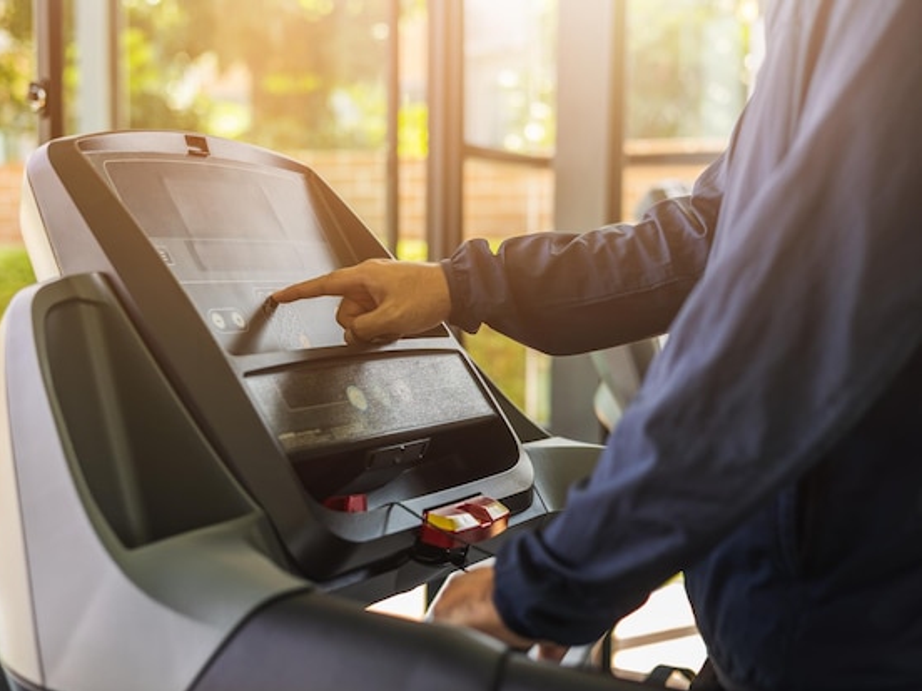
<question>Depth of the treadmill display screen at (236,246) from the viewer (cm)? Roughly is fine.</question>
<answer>196 centimeters.</answer>
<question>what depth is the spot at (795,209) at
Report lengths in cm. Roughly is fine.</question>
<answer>150 centimeters.</answer>
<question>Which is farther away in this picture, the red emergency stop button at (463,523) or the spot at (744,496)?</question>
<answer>The red emergency stop button at (463,523).</answer>
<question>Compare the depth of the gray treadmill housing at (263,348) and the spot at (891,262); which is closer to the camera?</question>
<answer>The spot at (891,262).</answer>
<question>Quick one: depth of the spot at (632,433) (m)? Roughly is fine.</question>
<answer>1.51 meters.</answer>
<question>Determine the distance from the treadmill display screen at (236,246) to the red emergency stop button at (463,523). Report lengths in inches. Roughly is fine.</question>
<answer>15 inches.</answer>
